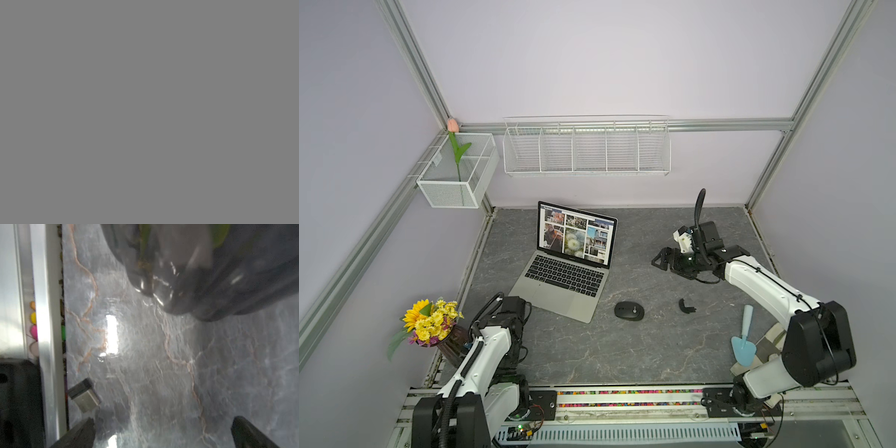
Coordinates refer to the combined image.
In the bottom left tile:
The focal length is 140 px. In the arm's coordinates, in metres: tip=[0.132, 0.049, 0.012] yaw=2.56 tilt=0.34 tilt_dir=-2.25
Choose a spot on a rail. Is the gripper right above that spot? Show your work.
Rail: at (50, 331)
Where the gripper would land: (159, 417)
Offset right in the picture ≈ -0.075 m
Offset up in the picture ≈ 0.059 m
Picture right, in the arm's axes = (cos(yaw), sin(yaw)) = (cos(2.56), sin(2.56)) = (-0.836, 0.549)
Picture up, in the arm's axes = (-sin(yaw), cos(yaw)) = (-0.549, -0.836)
Move = offset right · picture right + offset up · picture up = -0.075 · (-0.836, 0.549) + 0.059 · (-0.549, -0.836) = (0.030, -0.090) m
Goal = tip + move = (0.132, 0.049) + (0.030, -0.090) = (0.162, -0.041) m
Distance to move = √(0.030² + (-0.090)²) = 0.095 m
Lined up (within 0.02 m)? 0.095 ≥ 0.02, so no
